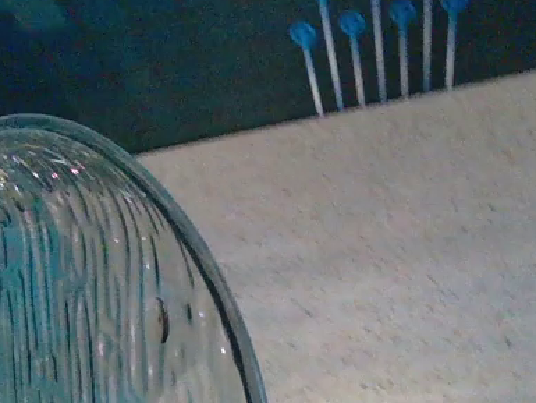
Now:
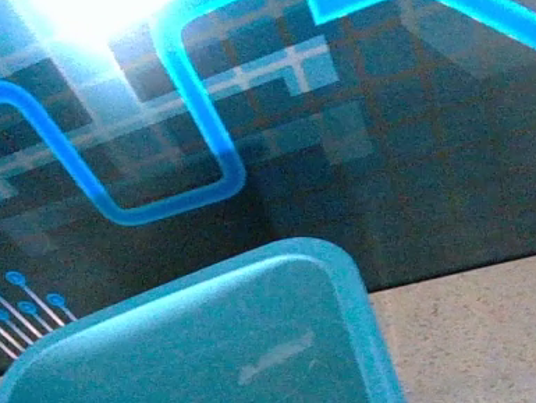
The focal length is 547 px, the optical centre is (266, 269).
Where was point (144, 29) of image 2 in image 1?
out of view
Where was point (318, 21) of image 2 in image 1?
out of view
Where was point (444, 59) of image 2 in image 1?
out of view
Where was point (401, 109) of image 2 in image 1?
out of view
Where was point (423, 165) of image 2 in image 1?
[122, 38]
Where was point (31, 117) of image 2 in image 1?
out of view
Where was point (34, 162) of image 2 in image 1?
out of view
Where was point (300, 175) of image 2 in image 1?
out of view
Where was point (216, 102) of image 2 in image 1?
out of view
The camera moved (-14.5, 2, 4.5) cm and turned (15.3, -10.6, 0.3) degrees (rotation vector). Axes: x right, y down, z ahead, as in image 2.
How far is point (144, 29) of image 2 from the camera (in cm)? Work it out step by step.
Match in image 1: out of view, so can't triangulate
Depth by eye ≈ 34.5 cm
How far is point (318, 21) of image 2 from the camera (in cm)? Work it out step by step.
Match in image 1: out of view, so can't triangulate
Depth by eye ≈ 33.4 cm
